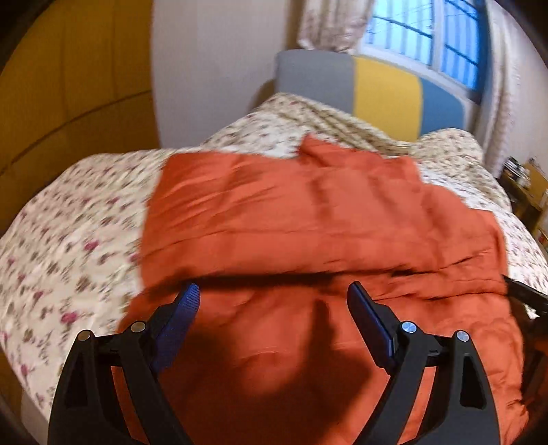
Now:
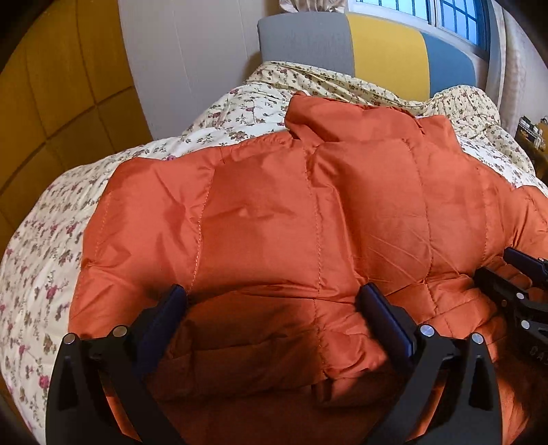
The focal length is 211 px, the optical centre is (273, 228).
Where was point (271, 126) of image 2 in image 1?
[281, 152]
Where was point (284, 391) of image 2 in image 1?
[298, 275]
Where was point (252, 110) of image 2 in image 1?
[265, 136]
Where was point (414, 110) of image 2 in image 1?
[402, 149]
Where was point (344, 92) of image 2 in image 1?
[342, 129]
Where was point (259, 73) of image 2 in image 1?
[272, 101]
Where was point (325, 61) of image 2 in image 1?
[330, 99]
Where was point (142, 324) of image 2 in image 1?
on the gripper
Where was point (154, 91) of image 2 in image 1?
[171, 99]
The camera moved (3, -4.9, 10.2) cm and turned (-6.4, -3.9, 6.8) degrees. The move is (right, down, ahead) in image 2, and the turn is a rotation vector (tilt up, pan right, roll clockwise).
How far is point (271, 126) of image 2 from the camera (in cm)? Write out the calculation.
Same point in image 1: (281, 152)
Lens distortion: too large to triangulate
Depth ≈ 30.1 cm
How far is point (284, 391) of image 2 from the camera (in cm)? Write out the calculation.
Same point in image 1: (298, 275)
Lens distortion: too large to triangulate
Depth ≈ 6.5 cm
